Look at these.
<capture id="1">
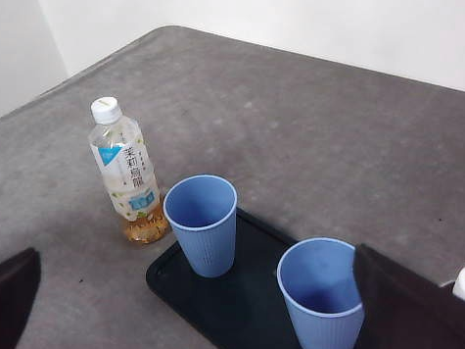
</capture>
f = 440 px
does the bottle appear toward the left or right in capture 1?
left

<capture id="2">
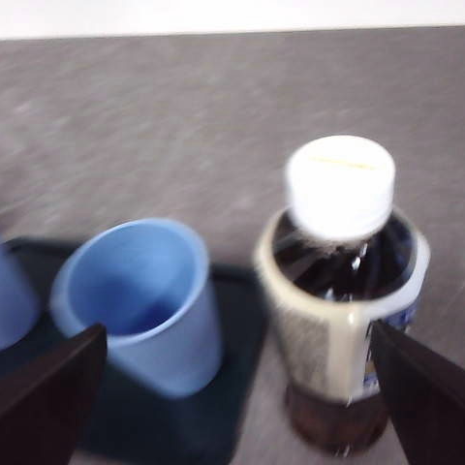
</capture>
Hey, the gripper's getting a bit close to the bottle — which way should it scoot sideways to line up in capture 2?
right

